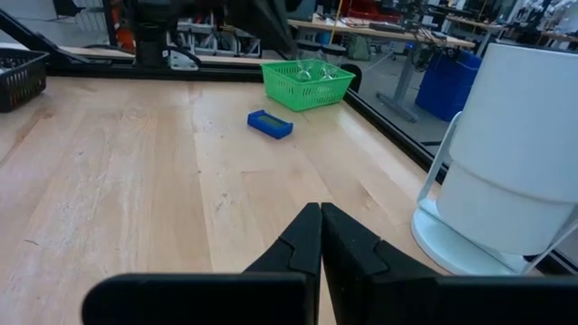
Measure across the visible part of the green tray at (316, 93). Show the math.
True size ≈ 15.7 cm
Opposite edges: (265, 87), (348, 83)
Apparent size = √((348 - 265)² + (87 - 83)²) = 83 px
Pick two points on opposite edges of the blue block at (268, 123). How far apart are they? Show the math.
True size ≈ 6.9 cm
Opposite edges: (249, 114), (289, 133)
Apparent size = √((289 - 249)² + (133 - 114)²) = 44 px
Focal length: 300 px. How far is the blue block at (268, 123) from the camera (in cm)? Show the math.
Depth = focal length × true size / apparent size = 300 × 6.9 / 44 = 47.0 cm
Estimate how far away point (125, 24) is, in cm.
49.7
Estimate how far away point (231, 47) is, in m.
2.122
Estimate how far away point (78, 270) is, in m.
0.217
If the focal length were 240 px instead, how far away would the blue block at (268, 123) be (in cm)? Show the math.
Depth = focal length × true size / apparent size = 240 × 6.9 / 44 = 37.6 cm
